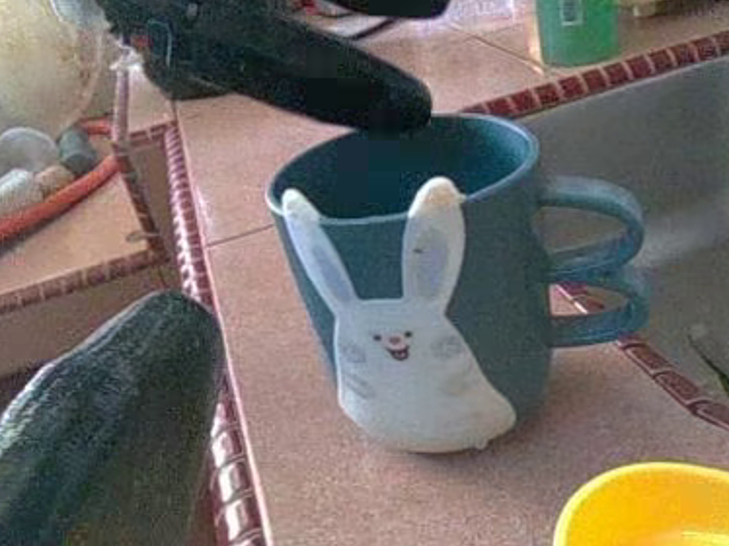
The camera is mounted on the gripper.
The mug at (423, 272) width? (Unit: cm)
10.0 centimetres.
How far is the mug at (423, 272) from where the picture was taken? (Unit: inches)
8.1 inches.
